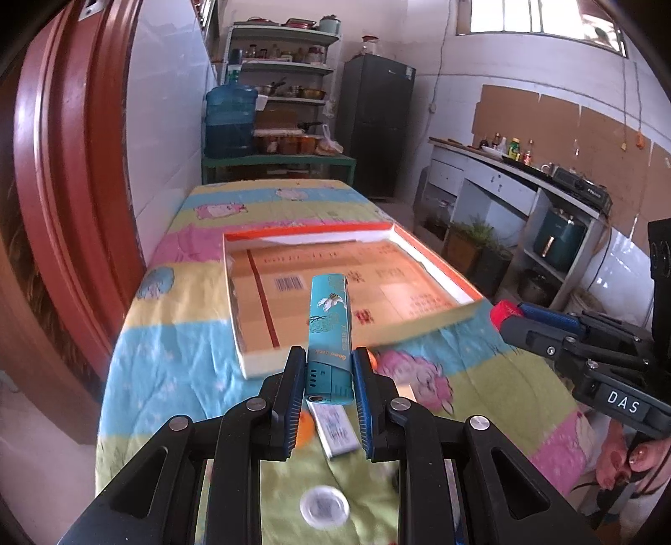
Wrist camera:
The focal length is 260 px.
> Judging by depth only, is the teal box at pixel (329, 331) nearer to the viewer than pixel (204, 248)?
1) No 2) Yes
2
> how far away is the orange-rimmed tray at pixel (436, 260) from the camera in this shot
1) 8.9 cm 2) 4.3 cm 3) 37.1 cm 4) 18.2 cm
3
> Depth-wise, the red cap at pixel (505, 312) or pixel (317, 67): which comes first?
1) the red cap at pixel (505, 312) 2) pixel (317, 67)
1
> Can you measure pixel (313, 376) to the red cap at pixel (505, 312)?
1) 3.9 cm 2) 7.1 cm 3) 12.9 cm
3
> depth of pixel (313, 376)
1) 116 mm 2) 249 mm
1
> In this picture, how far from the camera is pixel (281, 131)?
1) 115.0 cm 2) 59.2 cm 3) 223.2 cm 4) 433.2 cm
1
